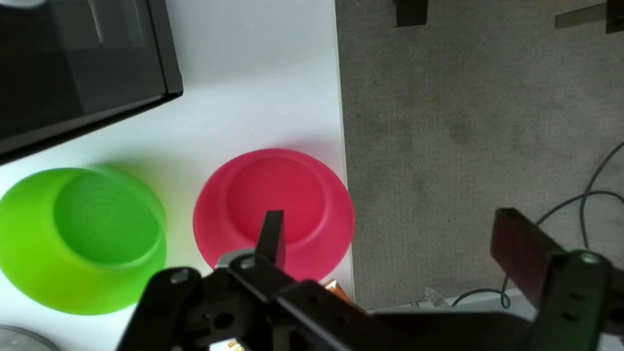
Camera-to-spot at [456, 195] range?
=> About 114.7 cm
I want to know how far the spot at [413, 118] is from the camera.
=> About 107.3 cm
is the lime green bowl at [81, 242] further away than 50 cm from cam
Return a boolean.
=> False
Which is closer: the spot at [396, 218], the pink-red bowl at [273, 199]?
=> The pink-red bowl at [273, 199]
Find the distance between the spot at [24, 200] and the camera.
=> About 29.3 cm
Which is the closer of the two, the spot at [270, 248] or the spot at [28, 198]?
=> The spot at [270, 248]
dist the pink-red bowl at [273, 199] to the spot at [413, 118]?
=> About 82.7 cm
